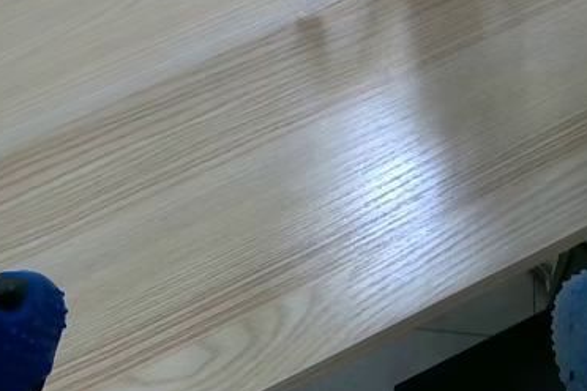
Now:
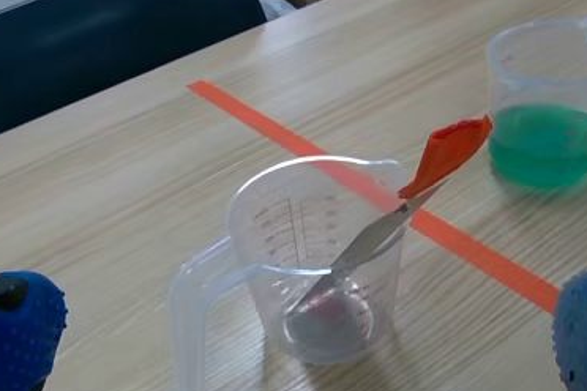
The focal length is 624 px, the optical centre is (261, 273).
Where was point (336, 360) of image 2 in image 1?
out of view
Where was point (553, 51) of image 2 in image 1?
out of view
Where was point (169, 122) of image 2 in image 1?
out of view
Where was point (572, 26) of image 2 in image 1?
out of view
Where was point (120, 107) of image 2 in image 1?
out of view
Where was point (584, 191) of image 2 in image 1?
out of view
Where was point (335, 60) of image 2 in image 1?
out of view
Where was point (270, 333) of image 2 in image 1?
out of view
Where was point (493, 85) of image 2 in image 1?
out of view
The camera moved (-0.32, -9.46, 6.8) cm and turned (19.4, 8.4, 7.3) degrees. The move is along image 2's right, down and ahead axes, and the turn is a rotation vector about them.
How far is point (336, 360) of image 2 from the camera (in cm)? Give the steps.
Match in image 1: out of view, so can't triangulate
Depth: about 33.3 cm
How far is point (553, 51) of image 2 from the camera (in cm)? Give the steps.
Match in image 1: out of view, so can't triangulate
Depth: about 43.6 cm
